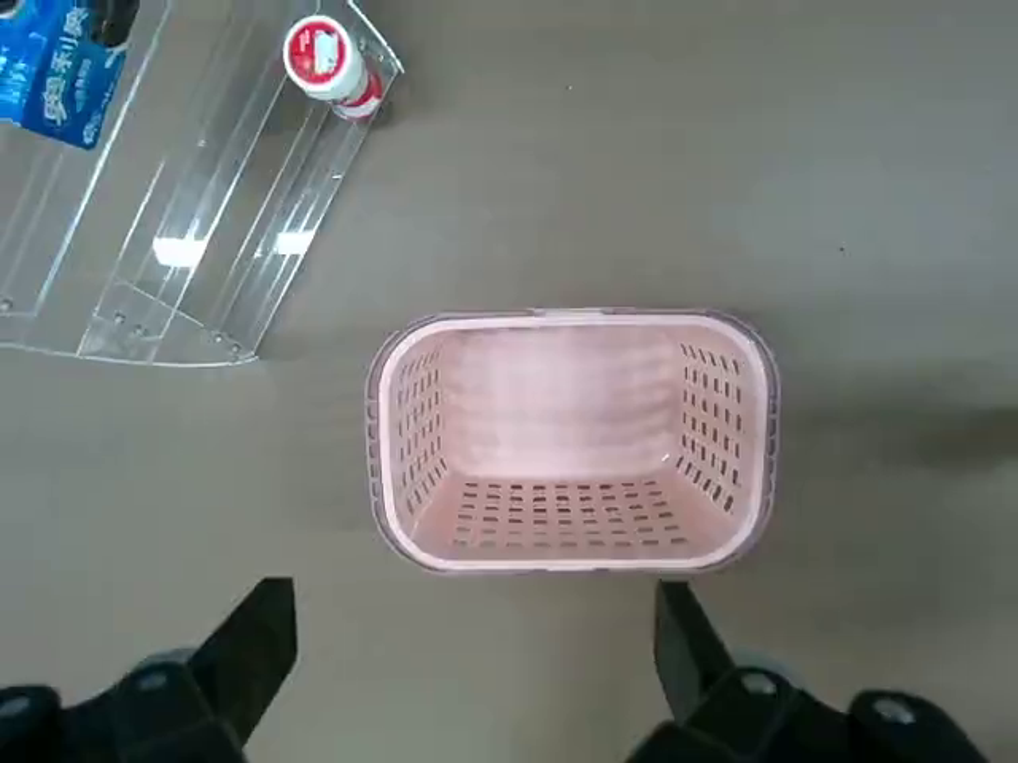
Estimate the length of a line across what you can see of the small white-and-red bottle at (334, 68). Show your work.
True size ≈ 5.2 cm
Edges: (308, 95), (356, 47)
Apparent size = √((356 − 308)² + (95 − 47)²) = 68 px
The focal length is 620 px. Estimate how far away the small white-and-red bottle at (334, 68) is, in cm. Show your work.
Depth = focal length × true size / apparent size = 620 × 5.2 / 68 = 47.4 cm
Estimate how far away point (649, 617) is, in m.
0.67
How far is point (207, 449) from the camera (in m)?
0.64
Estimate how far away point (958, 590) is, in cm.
65.4
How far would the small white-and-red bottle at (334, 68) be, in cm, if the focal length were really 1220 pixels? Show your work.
Depth = focal length × true size / apparent size = 1220 × 5.2 / 68 = 93.3 cm
